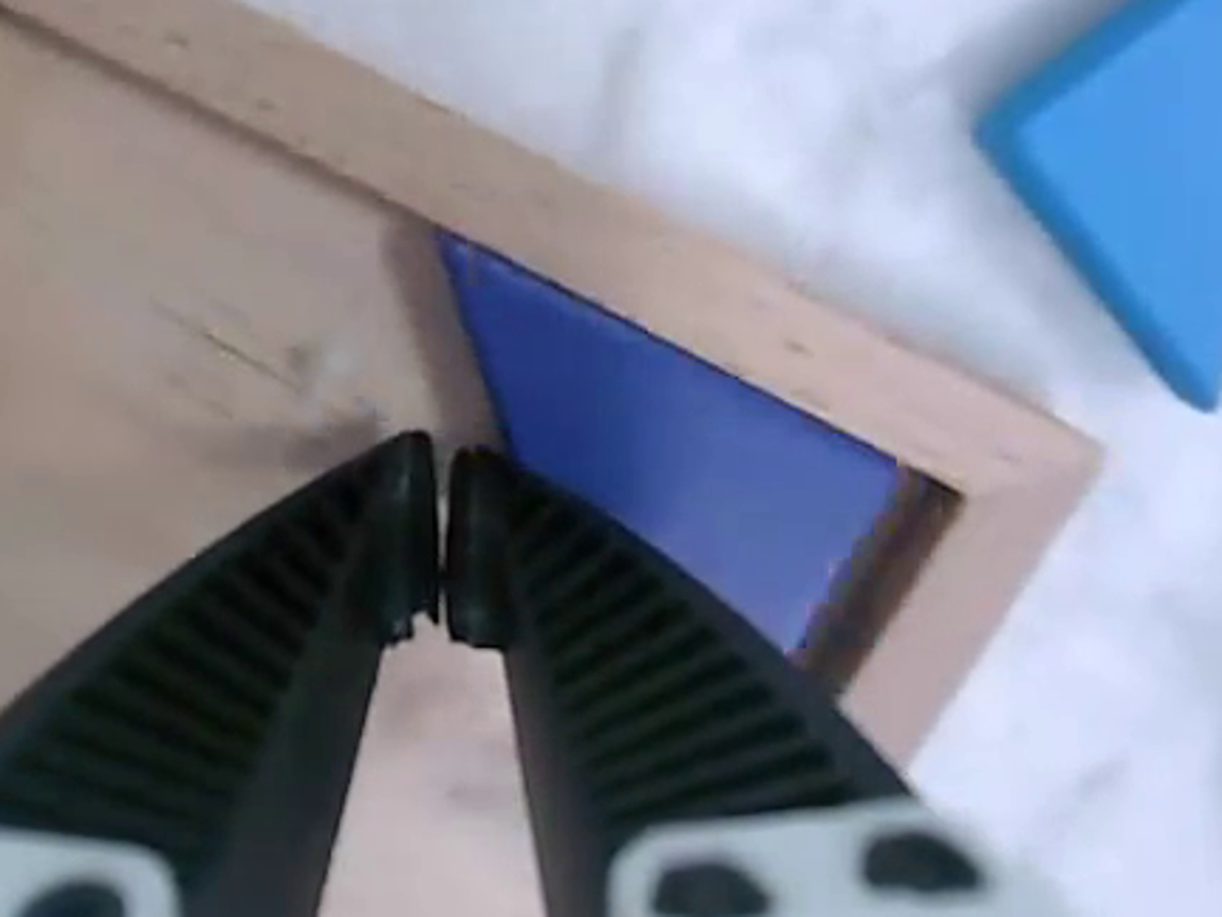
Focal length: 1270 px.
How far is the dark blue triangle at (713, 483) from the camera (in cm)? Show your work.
Real span ≈ 4.2 cm
Edge pixels: (475, 347), (851, 562)
Apparent span = √((851 - 475)² + (562 - 347)²) = 433 px
Distance = focal length · real span / apparent span = 1270 · 4.2 / 433 = 12.3 cm
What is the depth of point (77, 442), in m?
0.12
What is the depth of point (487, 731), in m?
0.13
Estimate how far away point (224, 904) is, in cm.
7.9
